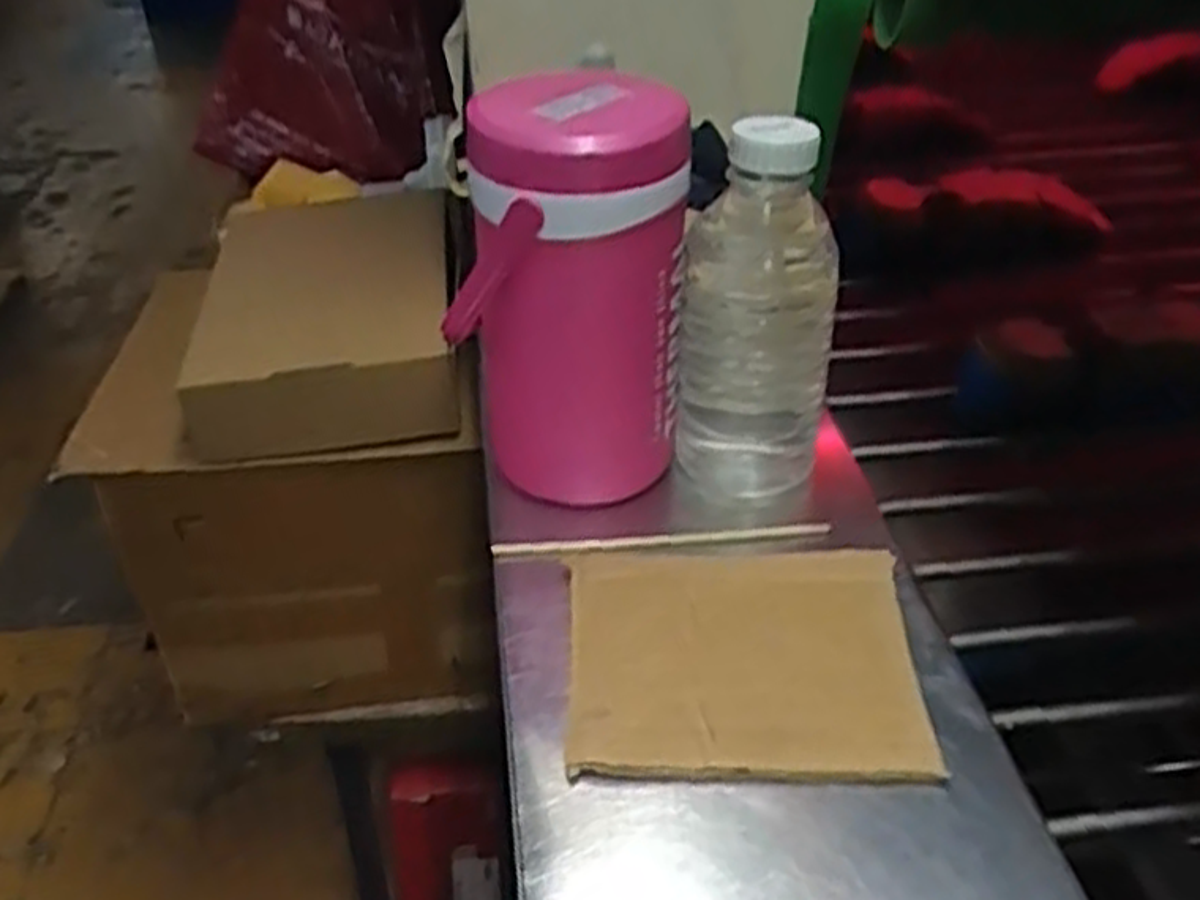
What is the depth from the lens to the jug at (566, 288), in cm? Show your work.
Edges: (583, 69), (555, 505)
Real size across the view ≈ 25.1 cm
Apparent size = √((583 − 555)² + (505 − 69)²) = 437 px
Focal length ≈ 1110 px
Depth = focal length × real size / apparent size = 1110 × 25.1 / 437 = 63.8 cm
